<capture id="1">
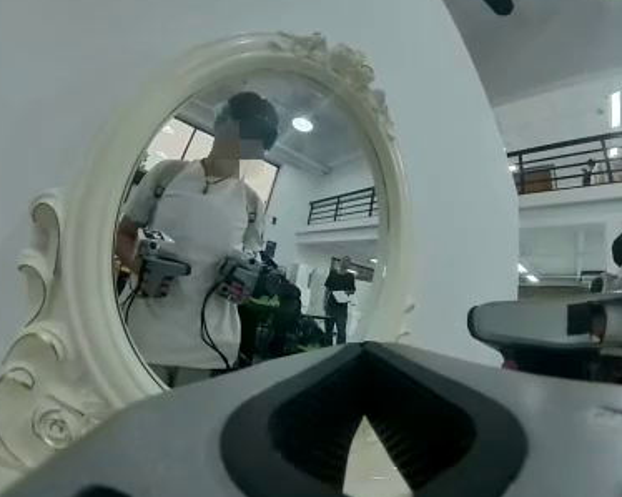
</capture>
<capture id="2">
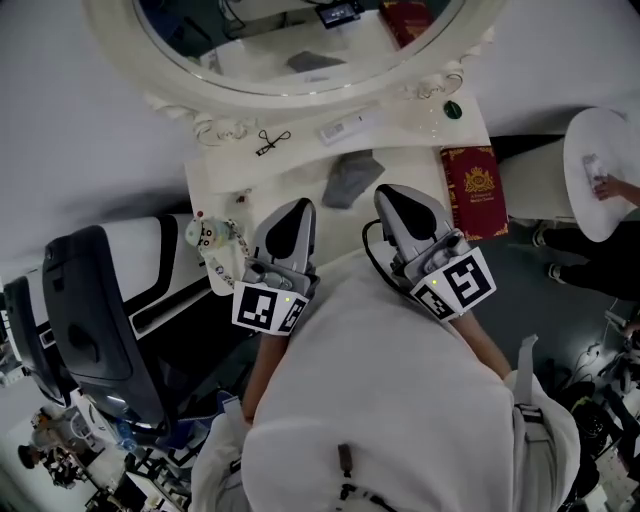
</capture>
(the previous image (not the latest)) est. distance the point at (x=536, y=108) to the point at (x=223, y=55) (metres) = 5.369
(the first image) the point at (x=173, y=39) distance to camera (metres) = 0.256
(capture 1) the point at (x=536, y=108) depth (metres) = 2.967
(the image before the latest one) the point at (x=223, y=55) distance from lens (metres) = 0.283
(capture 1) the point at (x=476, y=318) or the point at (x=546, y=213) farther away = point at (x=546, y=213)
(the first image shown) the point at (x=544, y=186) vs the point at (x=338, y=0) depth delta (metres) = 2.112
